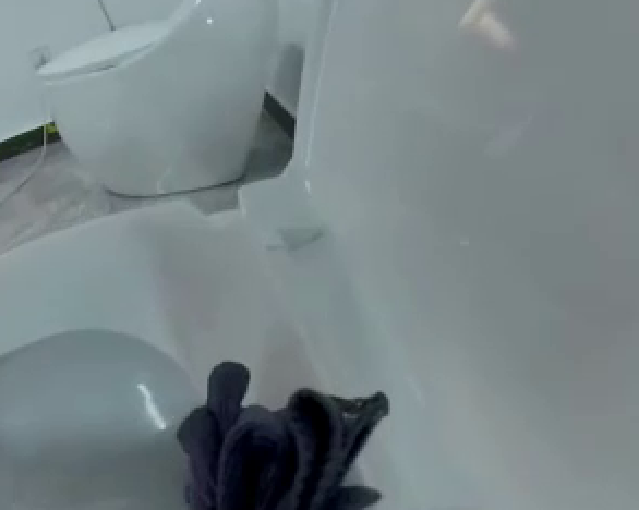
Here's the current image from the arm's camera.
From the camera's viewpoint, the farther of point 254,62 and the crumpled dark cloth at 280,484 is point 254,62.
Looking at point 454,469 and point 376,325, the one further back is point 376,325.
The distance of the crumpled dark cloth at 280,484 from point 5,373 is about 26.9 cm.
Point 526,373 lies at roughly 11.5 cm from the camera.
The camera sees point 166,219 at a depth of 22.7 cm.
